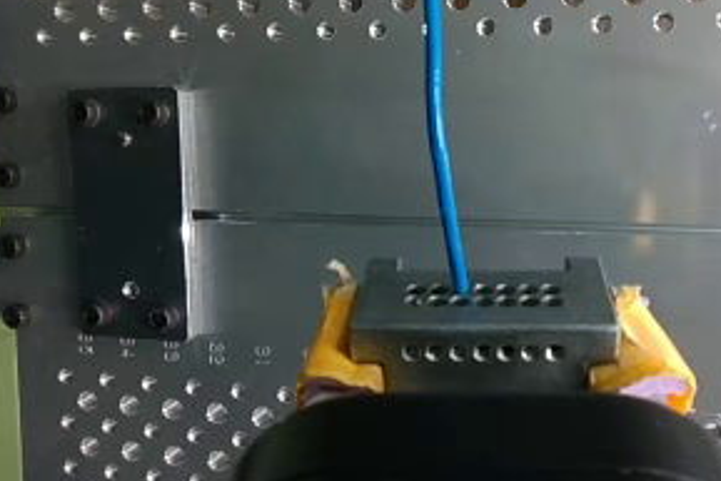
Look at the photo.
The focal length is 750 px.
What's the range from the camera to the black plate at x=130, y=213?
That's 297 millimetres.
